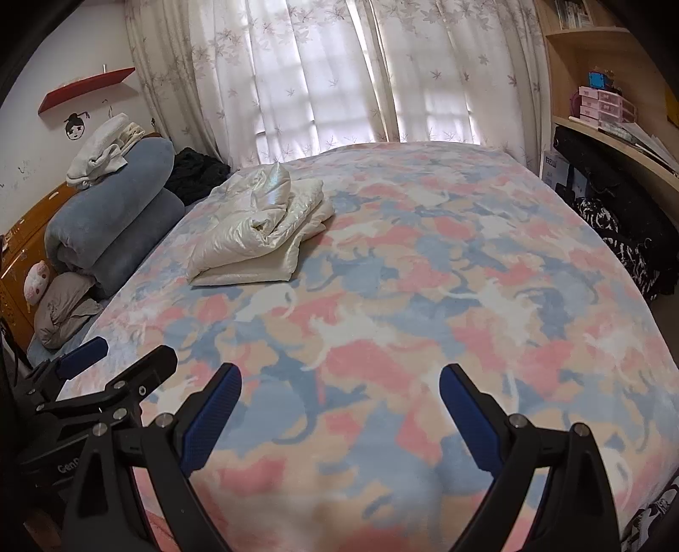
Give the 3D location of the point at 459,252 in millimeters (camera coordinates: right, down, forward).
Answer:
(230, -79, 461)

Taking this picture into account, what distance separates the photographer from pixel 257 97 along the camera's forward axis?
1.15 metres

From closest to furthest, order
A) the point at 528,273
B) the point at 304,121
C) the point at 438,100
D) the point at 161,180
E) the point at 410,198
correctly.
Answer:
the point at 528,273
the point at 410,198
the point at 161,180
the point at 438,100
the point at 304,121

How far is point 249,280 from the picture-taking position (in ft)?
1.64

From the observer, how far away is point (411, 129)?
1.18 meters

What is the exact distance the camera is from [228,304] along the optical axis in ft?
1.55

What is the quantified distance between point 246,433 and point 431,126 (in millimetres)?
1511

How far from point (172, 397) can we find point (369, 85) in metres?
1.47

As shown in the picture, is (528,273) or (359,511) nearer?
(359,511)

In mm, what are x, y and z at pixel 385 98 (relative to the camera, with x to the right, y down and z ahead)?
(236, -1010, 1061)

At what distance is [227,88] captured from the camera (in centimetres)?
102.2

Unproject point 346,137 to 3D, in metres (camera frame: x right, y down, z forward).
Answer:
(0.031, -0.872, 1.280)

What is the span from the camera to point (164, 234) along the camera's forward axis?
0.93 meters

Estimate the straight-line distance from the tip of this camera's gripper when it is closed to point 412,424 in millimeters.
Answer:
174

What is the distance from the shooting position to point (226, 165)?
4.358 feet

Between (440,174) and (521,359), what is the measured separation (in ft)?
2.34

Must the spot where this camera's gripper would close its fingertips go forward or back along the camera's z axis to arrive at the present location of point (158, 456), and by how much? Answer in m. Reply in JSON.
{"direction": "back", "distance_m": 0.077}

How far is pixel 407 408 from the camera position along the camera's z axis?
0.860ft

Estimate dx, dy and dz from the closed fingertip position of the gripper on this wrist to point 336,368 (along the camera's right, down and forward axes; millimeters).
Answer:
(-6, 59, 192)

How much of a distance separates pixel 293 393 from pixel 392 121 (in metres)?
1.39

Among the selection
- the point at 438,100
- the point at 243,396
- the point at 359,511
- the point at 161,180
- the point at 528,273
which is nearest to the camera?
the point at 359,511

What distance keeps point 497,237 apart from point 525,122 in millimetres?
935

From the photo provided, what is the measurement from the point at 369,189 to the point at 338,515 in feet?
2.61

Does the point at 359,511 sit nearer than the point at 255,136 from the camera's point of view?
Yes

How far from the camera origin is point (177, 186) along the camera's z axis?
3.674ft

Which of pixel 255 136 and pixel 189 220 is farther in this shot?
pixel 255 136

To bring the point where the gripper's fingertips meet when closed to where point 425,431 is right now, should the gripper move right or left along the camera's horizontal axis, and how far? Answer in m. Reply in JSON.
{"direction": "right", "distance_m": 0.088}
